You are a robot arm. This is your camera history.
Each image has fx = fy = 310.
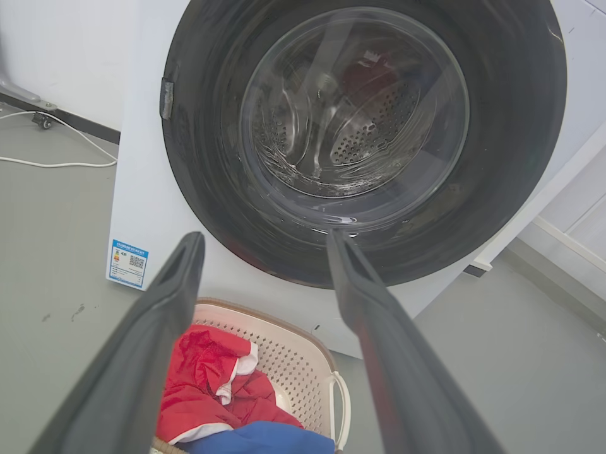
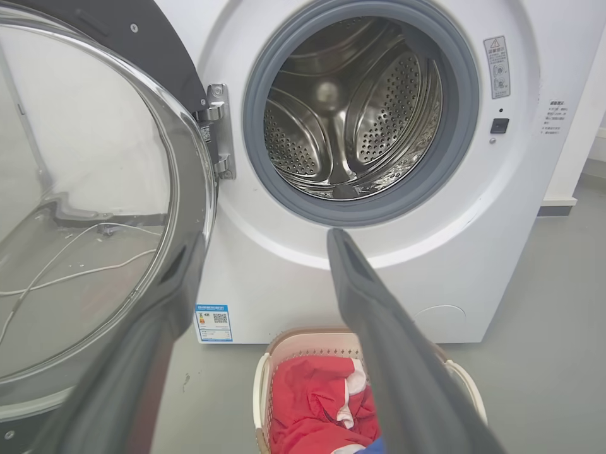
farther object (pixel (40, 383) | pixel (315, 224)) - pixel (315, 224)
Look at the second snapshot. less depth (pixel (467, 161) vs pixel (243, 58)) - pixel (243, 58)
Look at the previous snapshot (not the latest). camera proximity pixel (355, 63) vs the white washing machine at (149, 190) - pixel (355, 63)
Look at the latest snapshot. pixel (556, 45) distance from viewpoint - 0.393 metres
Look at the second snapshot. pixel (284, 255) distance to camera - 0.549 metres
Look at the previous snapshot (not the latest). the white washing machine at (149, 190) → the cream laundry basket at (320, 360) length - 0.411 metres
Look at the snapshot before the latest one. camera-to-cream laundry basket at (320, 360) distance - 0.553 metres
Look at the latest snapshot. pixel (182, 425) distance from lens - 0.544 metres
